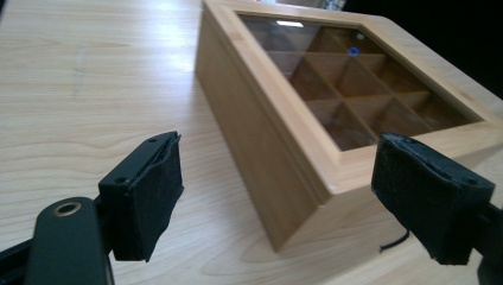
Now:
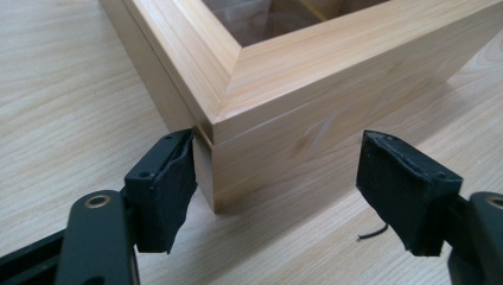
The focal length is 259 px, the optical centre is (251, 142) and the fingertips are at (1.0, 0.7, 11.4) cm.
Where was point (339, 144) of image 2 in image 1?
[366, 219]
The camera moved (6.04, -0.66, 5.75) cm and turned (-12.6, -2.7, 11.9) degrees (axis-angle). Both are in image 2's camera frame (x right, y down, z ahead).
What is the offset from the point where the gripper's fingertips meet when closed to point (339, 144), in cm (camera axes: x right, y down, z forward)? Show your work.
Match in image 1: (366, 219)
Lens distortion: small
Corrected for the turn = (366, 219) rotated by (12.6, 2.7, -11.9) degrees = (385, 135)
Parallax in x = 385 - 339 = 46 px
Pixels from centre = 385 - 251 = 134 px
Depth = (focal length * move right - pixels from centre * move ahead) / parallax = (259 * 6.04 - 134 * 5.75) / 46 = (1564.36 - 770.5) / 46 = 793.86 / 46 = 17.3 cm
Right of the camera = (x - centre x) * depth / focal length = (339 - 251) * 17.3 / 259 = 5.9 cm
Down from the camera = (y - centre y) * depth / focal length = (144 - 142) * 17.3 / 259 = 0.1 cm
Offset = (right, down, depth) - fingertips = (5.9, 0.1, 17.3) - (1.0, 0.7, 11.4) = (4.9, -0.6, 5.9) cm
If I closed now, would that point be between the fingertips? no
